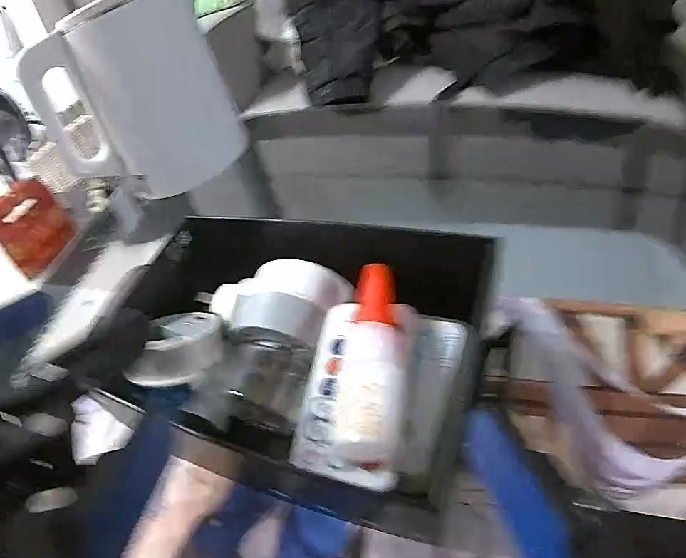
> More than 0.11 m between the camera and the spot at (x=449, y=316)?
Yes.
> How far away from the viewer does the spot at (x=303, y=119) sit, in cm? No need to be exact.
48 cm.
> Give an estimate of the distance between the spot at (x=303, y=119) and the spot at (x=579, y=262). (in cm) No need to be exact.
33 cm.
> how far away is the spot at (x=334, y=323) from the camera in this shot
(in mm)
191 mm.
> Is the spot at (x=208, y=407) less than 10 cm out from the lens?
No.
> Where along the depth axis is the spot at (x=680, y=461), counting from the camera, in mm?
150 mm.
